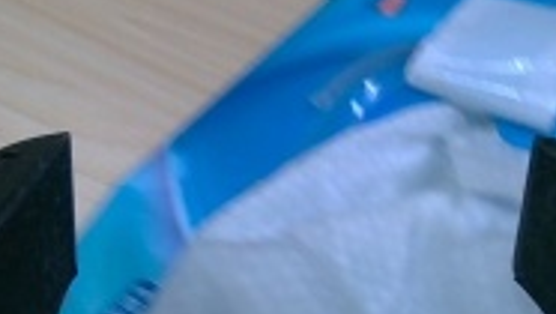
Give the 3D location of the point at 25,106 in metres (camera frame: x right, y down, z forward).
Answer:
(-0.096, -0.019, 0.239)

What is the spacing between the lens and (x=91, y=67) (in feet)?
0.84

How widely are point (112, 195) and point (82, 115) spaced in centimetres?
9.1

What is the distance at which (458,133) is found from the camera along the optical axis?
0.543ft

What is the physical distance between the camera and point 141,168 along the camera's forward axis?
0.548 ft

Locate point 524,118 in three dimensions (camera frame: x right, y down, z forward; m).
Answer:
(0.060, -0.010, 0.164)

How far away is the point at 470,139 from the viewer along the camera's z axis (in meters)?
0.17

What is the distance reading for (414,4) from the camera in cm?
19.7

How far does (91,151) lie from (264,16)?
10.6 centimetres

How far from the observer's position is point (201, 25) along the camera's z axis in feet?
0.93

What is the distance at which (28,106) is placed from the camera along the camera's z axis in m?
0.24

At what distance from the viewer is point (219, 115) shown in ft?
0.58

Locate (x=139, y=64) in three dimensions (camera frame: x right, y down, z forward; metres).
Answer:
(-0.057, -0.038, 0.261)

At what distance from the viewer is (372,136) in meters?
0.16

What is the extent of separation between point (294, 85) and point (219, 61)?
0.313 feet

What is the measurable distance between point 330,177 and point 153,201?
4.3cm

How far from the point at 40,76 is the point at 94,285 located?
13.9 cm
